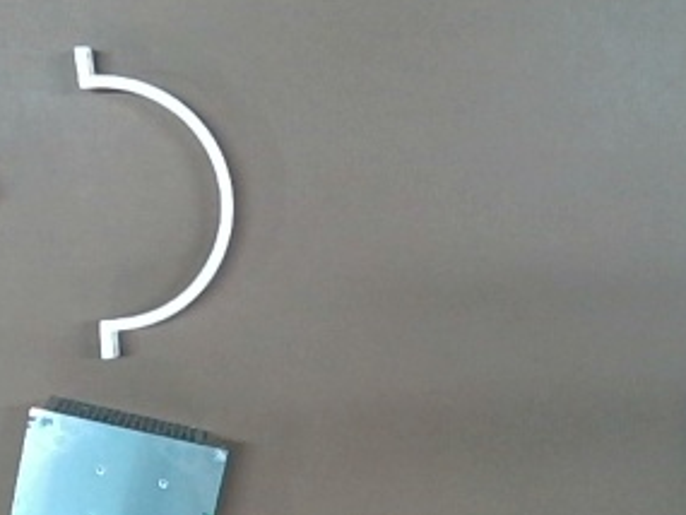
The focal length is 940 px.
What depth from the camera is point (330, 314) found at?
627 millimetres

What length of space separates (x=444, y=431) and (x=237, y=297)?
0.17m

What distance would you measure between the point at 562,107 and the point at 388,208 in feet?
0.42

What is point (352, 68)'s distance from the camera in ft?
2.01

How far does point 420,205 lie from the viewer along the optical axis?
0.63 m

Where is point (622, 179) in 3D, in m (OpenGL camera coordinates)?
(0.179, 0.049, -0.641)

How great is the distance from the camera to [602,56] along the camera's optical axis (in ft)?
2.07

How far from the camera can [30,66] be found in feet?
1.93

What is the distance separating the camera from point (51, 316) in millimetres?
605

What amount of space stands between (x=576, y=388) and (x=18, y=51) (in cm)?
43.1

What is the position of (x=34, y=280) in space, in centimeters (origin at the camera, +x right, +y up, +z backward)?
(-20.5, -1.5, -60.1)

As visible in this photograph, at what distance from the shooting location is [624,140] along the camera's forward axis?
0.64 m

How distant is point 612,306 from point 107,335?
0.34m

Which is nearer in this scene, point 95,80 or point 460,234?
point 95,80

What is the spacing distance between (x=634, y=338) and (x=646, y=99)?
0.510 ft

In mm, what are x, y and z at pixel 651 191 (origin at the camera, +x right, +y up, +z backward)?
(198, 42, -645)

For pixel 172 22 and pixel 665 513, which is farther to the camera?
pixel 665 513

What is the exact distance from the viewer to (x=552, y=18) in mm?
626

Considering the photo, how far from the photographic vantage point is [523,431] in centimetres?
65.0

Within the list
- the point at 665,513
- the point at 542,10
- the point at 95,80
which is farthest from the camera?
the point at 665,513

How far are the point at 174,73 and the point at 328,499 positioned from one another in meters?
0.30

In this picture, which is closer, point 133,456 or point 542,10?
point 133,456

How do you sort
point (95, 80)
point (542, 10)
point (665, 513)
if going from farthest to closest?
point (665, 513), point (542, 10), point (95, 80)
